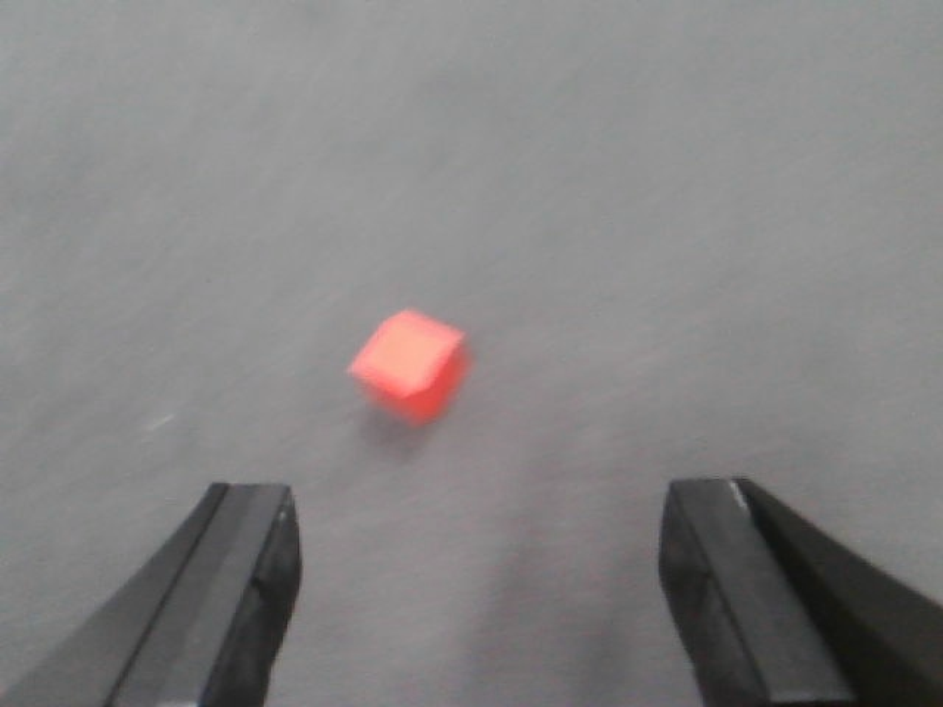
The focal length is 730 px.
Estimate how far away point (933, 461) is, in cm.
32.9
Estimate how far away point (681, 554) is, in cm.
10.9
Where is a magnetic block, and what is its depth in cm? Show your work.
Pixel: (410, 367)
Endpoints: (370, 340), (456, 389)
Size in pixels = √((456 - 370)² + (389 - 340)²) = 99 px
Real size ≈ 5.0 cm
Distance = focal length · real size / size in pixels = 730 · 5.0 / 99 = 36.9 cm
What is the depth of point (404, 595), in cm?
32.1
